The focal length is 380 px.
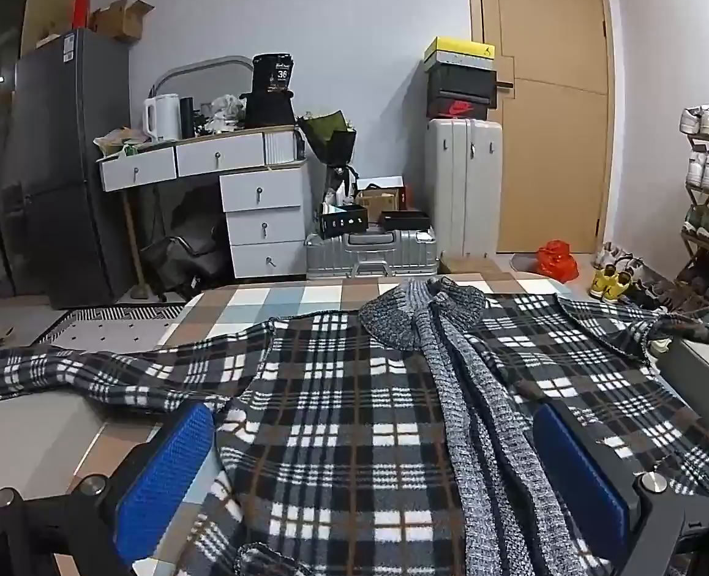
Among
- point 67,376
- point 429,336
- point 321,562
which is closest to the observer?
point 321,562

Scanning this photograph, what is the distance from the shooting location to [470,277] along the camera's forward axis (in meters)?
0.658

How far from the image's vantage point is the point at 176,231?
5.332 feet

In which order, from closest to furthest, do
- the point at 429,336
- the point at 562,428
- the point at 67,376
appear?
the point at 562,428 < the point at 67,376 < the point at 429,336

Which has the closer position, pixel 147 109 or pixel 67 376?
pixel 67 376

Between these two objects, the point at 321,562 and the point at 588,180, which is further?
the point at 588,180

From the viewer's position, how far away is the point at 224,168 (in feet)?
4.563

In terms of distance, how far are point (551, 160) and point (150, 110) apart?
6.358 feet

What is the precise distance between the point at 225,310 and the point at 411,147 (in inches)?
56.31

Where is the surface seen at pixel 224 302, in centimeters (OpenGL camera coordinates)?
(-22.0, -2.4, -61.5)

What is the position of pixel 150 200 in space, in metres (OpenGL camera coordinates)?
(-1.067, 0.461, -1.740)

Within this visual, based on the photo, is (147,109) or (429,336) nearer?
(429,336)

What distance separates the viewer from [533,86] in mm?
1584

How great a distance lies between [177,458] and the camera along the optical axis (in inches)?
3.37

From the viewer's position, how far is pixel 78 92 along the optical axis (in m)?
1.173

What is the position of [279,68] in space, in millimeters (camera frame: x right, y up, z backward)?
(-298, 851, -1274)

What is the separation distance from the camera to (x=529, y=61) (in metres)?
1.530

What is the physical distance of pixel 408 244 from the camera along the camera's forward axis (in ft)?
4.191

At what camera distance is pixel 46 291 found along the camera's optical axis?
1.551 m

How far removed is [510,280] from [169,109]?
4.630ft

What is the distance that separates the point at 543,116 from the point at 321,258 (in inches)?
54.69

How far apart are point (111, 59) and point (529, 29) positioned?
82.96 inches

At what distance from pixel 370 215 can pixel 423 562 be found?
123.5 cm
